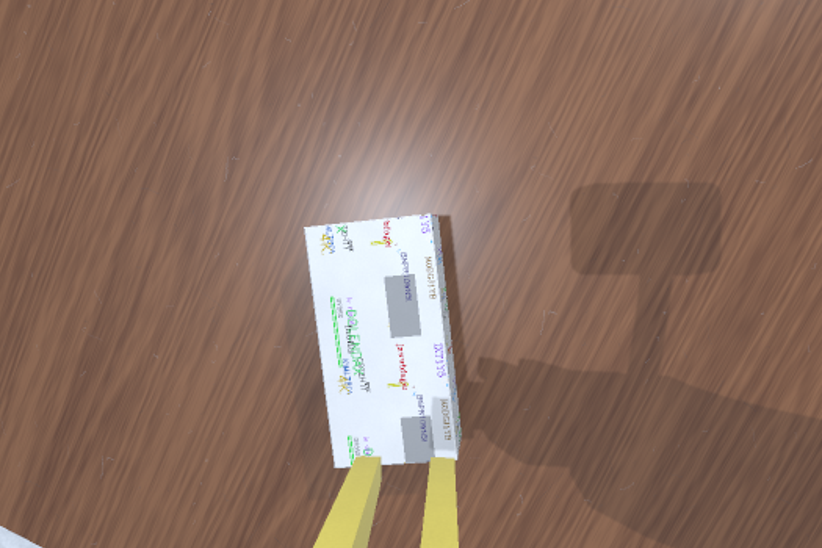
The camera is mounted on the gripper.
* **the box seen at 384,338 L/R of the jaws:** left
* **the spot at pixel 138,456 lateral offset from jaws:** left by 17.3 centimeters
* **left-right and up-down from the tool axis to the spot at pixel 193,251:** left by 13.4 centimeters and up by 3.7 centimeters
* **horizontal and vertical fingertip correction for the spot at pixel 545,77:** right by 6.0 centimeters and up by 12.8 centimeters
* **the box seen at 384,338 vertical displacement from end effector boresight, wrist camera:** up by 0.2 centimeters
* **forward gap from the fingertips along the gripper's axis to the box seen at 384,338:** 10.1 centimeters
